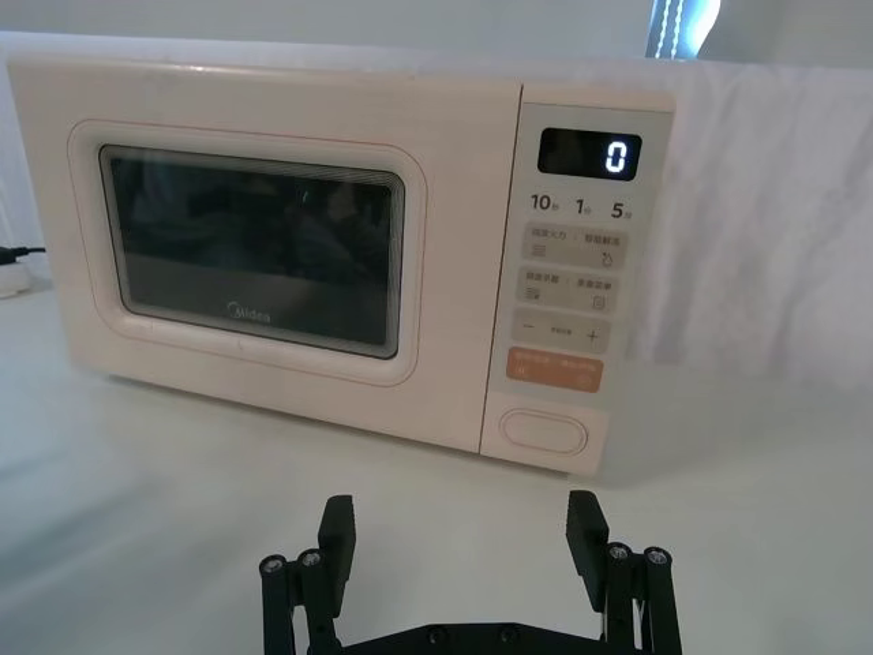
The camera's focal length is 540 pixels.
the wide cream button tip-to-tip length: 0.057 m.
the wide cream button camera range: 0.354 m.
